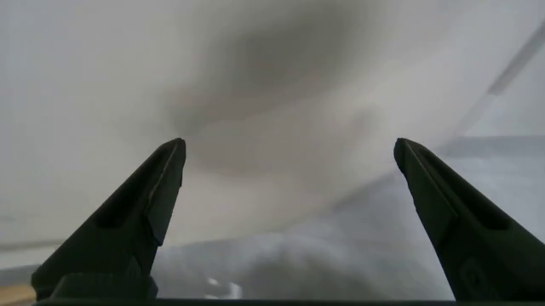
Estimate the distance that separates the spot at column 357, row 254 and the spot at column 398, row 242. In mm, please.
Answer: 98 mm
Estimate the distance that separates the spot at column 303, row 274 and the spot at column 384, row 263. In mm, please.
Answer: 199 mm
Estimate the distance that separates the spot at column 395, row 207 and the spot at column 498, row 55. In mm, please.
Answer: 466 mm
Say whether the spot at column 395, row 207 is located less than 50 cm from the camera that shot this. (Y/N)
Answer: N
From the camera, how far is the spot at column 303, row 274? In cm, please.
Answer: 70.4 cm
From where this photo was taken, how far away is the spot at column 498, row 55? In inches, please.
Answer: 9.8 in
